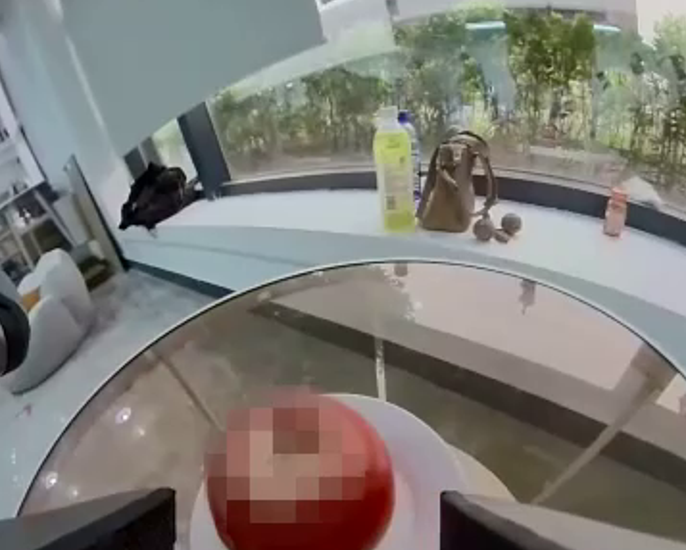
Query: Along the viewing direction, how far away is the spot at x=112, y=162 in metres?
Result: about 1.749 m
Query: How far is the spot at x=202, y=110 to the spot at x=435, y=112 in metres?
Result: about 1.047 m
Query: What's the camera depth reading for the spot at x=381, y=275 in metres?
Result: about 0.372 m
